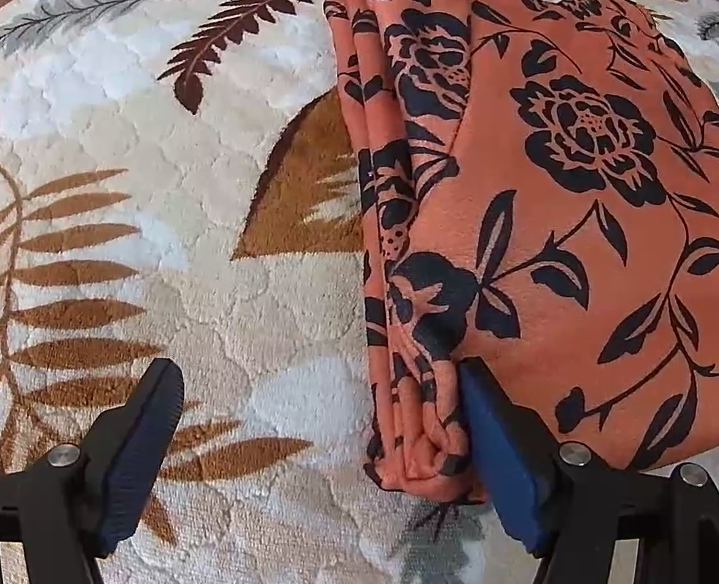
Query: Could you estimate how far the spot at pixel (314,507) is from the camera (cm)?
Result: ~12.9 cm
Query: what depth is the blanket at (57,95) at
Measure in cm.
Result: ~19.0 cm
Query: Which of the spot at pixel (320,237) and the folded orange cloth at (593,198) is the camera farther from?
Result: the spot at pixel (320,237)
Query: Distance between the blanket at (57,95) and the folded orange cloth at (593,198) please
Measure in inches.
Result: ~10.4 in
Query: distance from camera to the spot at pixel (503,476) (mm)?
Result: ~85 mm
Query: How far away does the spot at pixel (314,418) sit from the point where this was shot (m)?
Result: ~0.142 m
